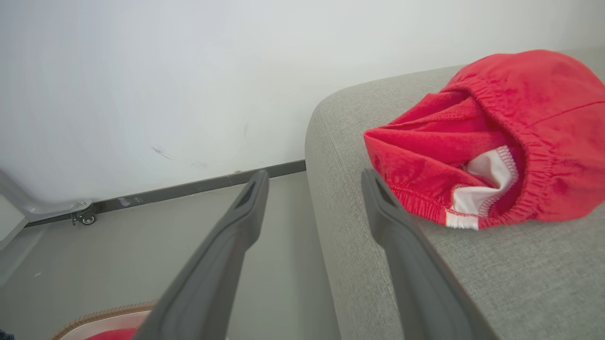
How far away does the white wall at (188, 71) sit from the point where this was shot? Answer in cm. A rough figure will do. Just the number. 59
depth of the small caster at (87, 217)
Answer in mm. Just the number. 762
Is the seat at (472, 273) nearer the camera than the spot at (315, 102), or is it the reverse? seat at (472, 273)
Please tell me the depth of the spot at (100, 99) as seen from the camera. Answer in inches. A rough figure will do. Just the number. 23
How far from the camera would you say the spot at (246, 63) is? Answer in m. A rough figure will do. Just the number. 0.60
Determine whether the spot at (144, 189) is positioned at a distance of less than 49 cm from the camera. no
